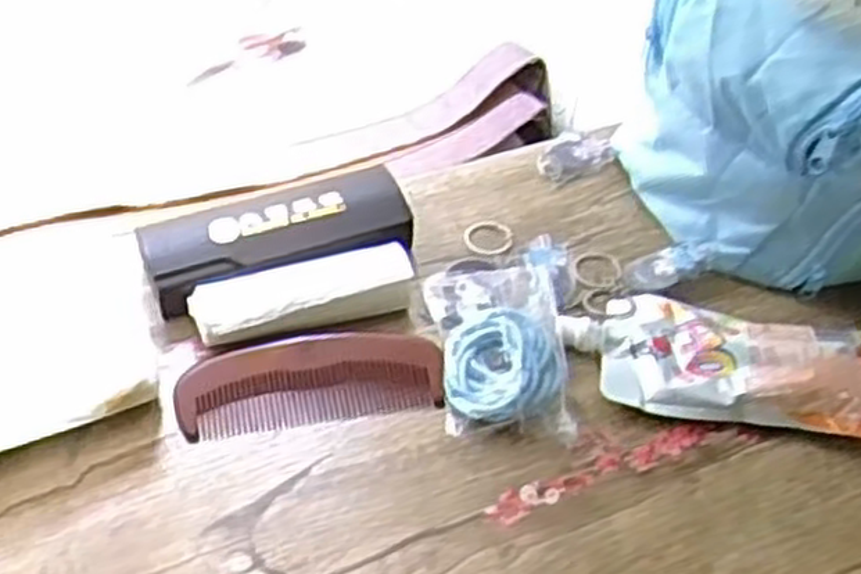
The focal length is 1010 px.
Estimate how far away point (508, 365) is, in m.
0.551
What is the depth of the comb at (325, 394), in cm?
54.9
